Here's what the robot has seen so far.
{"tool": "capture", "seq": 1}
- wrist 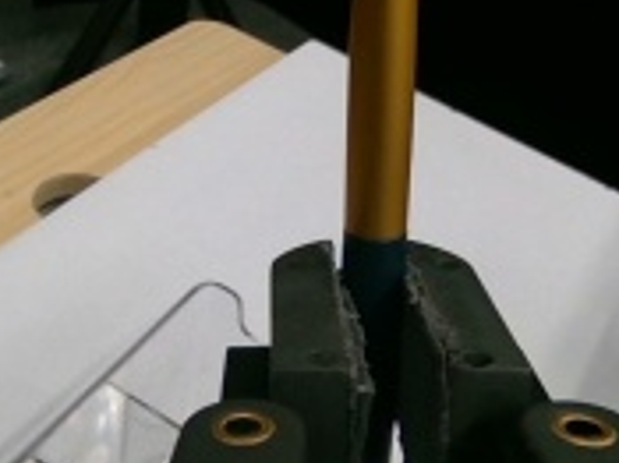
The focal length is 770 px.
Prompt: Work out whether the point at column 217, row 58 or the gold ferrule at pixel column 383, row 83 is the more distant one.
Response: the point at column 217, row 58

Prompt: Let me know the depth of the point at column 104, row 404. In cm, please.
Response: 23.6 centimetres

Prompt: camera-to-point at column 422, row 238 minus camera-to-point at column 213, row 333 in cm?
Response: 19.5 centimetres

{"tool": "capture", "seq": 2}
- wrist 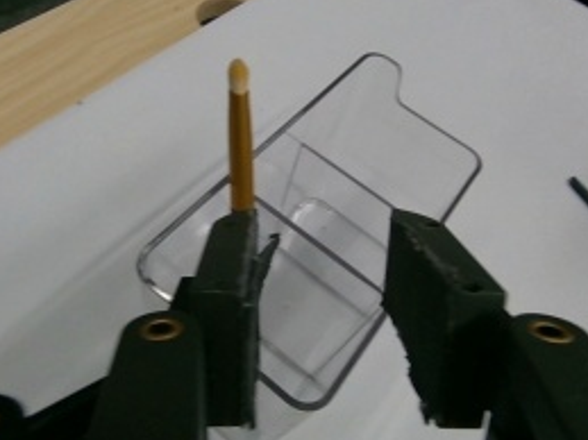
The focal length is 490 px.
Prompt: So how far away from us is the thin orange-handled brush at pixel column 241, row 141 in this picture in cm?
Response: 13.8 centimetres

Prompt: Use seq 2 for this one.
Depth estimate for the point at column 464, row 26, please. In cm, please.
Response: 39.5 centimetres

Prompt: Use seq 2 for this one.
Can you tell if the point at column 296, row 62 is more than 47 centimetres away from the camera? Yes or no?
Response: no

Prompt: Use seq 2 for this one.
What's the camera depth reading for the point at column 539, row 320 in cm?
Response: 7.3 centimetres

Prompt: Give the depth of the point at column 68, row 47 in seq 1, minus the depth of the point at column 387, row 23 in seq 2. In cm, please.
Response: 137.2 centimetres

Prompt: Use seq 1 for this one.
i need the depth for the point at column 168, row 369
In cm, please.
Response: 26.4 centimetres

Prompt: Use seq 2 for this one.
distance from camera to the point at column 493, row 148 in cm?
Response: 32.7 centimetres

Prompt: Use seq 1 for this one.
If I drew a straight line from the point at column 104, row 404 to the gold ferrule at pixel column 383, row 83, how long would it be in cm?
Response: 17.8 centimetres

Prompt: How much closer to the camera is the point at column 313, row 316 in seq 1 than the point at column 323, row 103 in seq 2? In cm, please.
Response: 9.4 centimetres

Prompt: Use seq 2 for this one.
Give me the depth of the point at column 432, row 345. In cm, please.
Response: 8.1 centimetres

